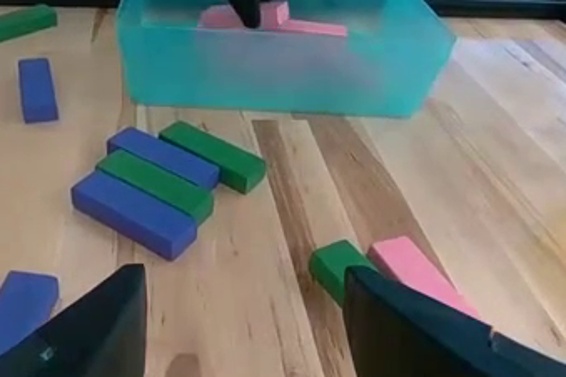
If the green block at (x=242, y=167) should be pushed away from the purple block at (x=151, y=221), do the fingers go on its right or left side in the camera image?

left

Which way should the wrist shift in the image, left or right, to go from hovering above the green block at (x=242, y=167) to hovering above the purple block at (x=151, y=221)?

left

